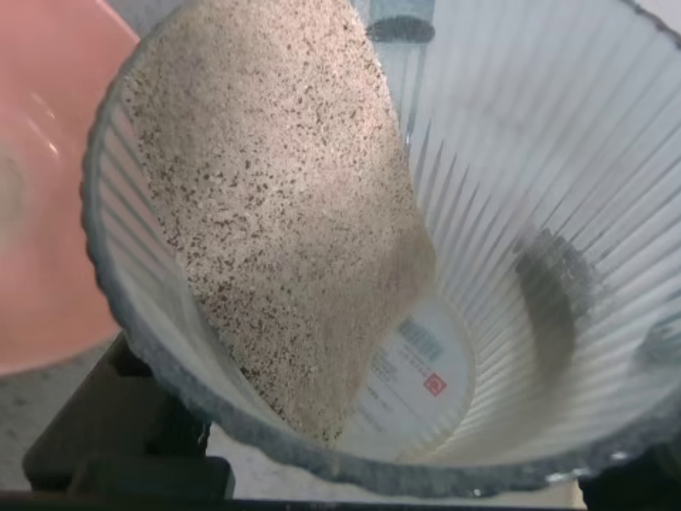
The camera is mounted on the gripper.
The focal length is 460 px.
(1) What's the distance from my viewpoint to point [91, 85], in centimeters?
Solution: ~20.6 cm
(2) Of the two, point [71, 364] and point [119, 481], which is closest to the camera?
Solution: point [119, 481]
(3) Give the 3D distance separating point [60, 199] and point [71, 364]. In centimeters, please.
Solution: ~8.2 cm
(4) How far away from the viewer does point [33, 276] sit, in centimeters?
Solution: ~19.7 cm
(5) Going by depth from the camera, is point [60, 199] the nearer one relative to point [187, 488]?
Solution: no
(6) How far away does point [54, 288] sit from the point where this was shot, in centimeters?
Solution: ~19.5 cm
